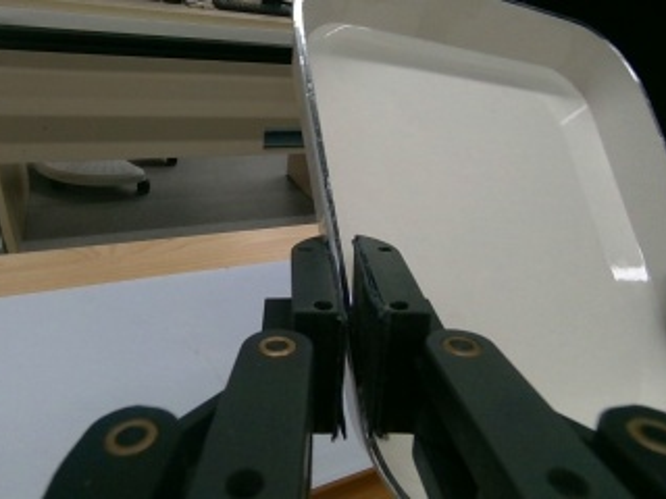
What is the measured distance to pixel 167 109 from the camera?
126.3cm

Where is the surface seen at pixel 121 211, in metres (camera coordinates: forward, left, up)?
(1.627, 0.791, 0.144)

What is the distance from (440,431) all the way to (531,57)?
0.686 ft

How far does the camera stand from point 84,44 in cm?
83.1

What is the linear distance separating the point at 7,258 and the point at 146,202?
1.410 meters

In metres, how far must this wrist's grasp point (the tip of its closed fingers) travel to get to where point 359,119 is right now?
0.087

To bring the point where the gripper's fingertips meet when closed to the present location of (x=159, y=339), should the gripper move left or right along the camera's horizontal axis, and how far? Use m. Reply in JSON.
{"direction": "left", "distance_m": 0.123}

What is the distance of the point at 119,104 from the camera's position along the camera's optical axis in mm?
1201

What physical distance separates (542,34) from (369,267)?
0.185 metres

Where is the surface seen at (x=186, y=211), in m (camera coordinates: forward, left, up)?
(1.711, 0.571, 0.150)

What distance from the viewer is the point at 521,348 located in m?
0.161

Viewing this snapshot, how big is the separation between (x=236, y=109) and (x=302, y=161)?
0.668 metres

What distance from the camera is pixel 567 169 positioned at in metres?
0.208

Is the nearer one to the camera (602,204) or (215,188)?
(602,204)

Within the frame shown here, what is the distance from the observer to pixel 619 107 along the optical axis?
22.0cm

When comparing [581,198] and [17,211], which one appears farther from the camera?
[17,211]

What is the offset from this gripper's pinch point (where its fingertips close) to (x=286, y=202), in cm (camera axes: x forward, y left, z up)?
(180.7, 20.3, 20.7)

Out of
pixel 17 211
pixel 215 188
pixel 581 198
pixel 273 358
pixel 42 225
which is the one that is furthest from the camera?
pixel 215 188

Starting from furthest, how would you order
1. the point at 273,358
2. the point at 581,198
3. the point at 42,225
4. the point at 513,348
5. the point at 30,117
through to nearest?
the point at 42,225
the point at 30,117
the point at 581,198
the point at 513,348
the point at 273,358

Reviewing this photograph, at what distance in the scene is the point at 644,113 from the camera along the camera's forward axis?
8.44 inches

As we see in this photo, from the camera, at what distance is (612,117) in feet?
0.724

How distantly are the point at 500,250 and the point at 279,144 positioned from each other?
138.2 cm

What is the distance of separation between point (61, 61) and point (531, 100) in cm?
122.9

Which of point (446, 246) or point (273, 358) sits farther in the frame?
point (446, 246)

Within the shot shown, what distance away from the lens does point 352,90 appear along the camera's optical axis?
182 mm

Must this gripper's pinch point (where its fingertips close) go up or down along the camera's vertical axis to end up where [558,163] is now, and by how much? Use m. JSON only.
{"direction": "up", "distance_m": 0.045}

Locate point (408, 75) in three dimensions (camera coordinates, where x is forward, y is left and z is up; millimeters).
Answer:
(198, -32, 75)
